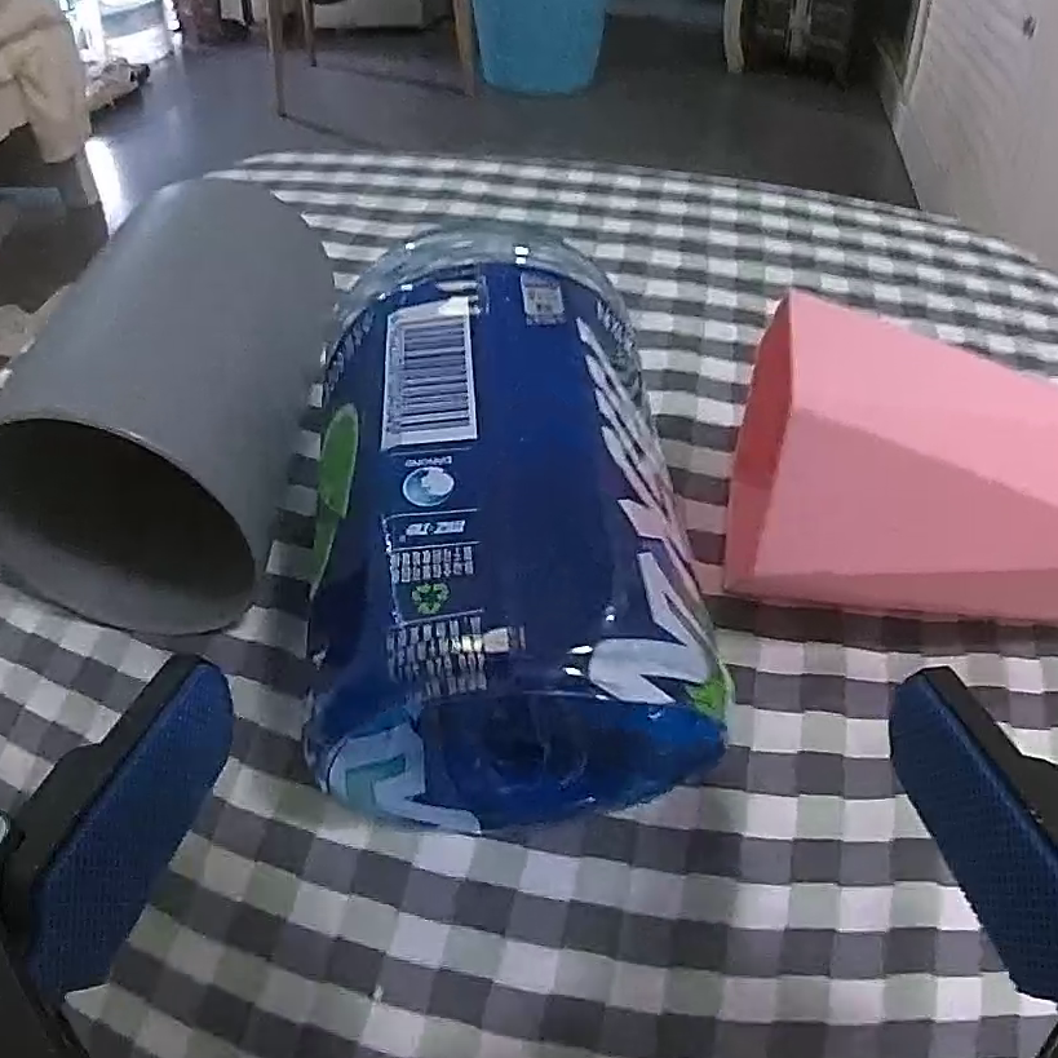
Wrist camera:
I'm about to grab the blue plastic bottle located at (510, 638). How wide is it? It's about 0.061 metres across.
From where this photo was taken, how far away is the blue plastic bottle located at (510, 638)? It's 0.101 metres away.
